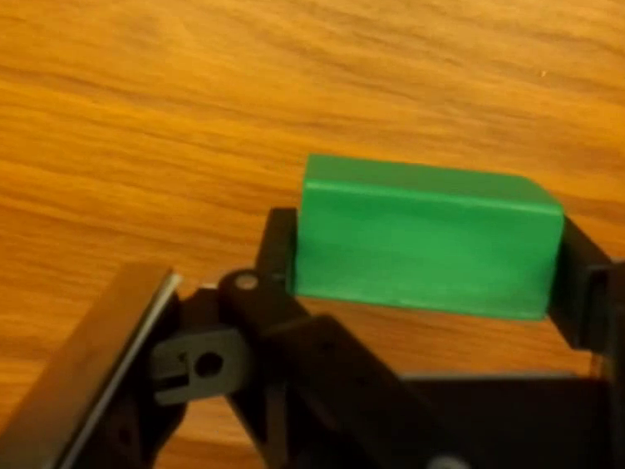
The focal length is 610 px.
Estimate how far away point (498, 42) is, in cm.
23.1
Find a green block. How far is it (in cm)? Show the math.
Pixel: (424, 237)
Edges: (299, 223), (556, 252)
Span in pixels = sqrt((556 - 299)**2 + (252 - 223)**2) = 259 px
Actual span ~ 6.2 cm
Distance = focal length * actual span / span in pixels = 610 * 6.2 / 259 = 14.6 cm
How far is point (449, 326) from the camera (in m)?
0.240
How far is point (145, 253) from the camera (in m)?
0.236
